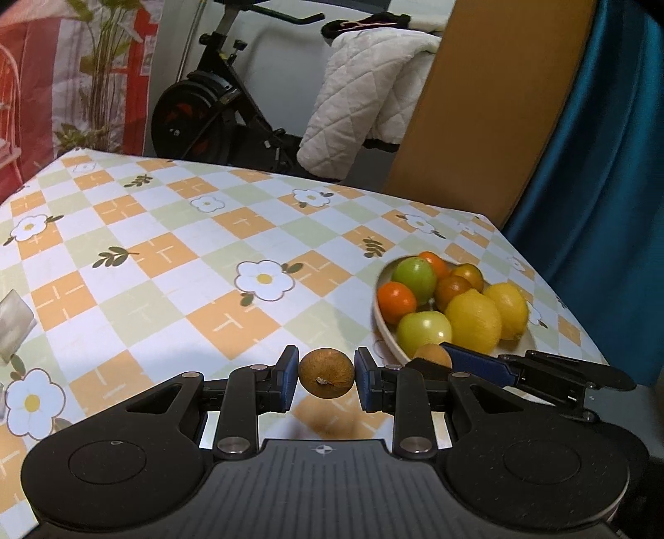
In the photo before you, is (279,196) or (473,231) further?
(473,231)

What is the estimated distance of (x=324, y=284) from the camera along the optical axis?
0.989 ft

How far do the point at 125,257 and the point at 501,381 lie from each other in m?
0.317

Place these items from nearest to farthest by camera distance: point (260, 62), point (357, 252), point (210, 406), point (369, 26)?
point (210, 406)
point (357, 252)
point (369, 26)
point (260, 62)

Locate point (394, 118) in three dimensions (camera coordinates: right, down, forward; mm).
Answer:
(191, -445, 756)

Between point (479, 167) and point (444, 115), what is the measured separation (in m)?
0.139

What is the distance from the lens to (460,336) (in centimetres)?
23.4

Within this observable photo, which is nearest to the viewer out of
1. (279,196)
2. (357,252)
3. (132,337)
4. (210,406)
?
(210,406)

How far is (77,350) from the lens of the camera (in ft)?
0.549

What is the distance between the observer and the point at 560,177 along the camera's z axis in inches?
20.41

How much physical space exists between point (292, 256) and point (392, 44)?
69.5 cm

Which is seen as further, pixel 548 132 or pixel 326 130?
pixel 326 130

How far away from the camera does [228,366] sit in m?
0.205

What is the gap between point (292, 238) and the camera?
0.347 meters

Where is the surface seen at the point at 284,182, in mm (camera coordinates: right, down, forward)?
(-62, -153, 462)

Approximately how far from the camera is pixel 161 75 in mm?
1068

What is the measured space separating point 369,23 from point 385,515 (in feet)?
3.537

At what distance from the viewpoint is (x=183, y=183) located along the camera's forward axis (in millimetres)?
381

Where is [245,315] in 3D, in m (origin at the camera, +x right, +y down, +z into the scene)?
(-0.064, 0.028, 0.245)

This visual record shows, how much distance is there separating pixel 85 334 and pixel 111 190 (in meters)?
0.236

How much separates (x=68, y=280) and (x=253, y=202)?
246mm

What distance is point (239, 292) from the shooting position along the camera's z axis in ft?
0.856

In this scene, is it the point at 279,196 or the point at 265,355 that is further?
the point at 279,196
